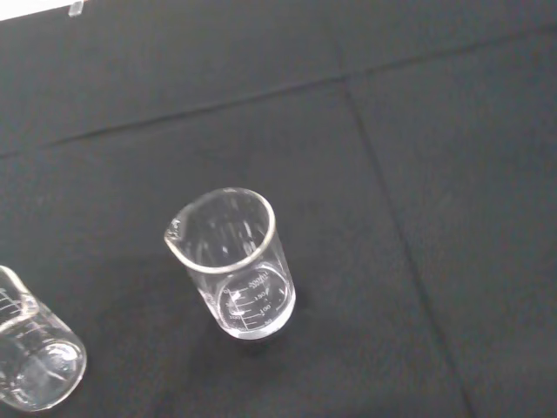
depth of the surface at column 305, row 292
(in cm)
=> 41 cm.
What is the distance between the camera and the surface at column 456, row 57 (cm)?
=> 56 cm.
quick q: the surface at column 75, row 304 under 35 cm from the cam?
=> No.
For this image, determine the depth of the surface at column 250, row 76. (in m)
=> 0.61 m.
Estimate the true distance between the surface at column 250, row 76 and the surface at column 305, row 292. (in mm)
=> 300 mm.
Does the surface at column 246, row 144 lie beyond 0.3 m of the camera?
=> Yes.
